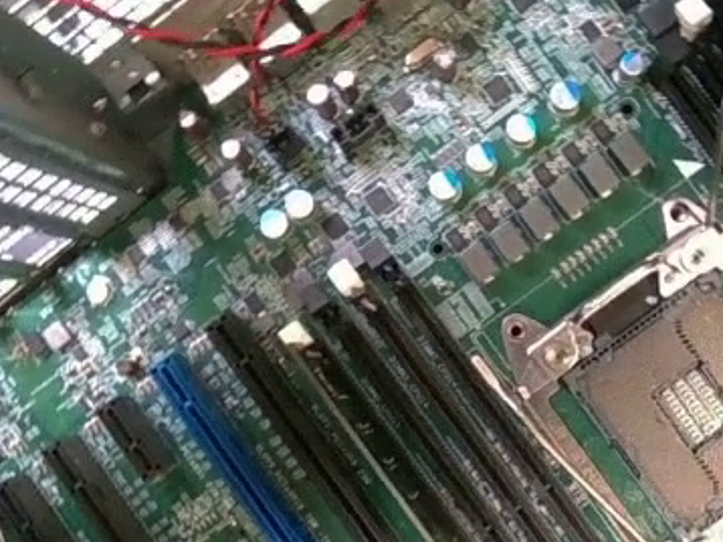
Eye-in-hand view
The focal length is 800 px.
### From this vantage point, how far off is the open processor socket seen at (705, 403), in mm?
215 millimetres.

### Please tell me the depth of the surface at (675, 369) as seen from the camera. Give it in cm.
21.6 centimetres.

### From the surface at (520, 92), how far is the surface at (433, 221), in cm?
4.4 centimetres.

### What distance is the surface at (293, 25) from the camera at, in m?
0.229 metres.

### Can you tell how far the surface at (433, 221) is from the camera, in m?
0.232 metres.

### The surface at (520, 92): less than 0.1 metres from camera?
Nope.

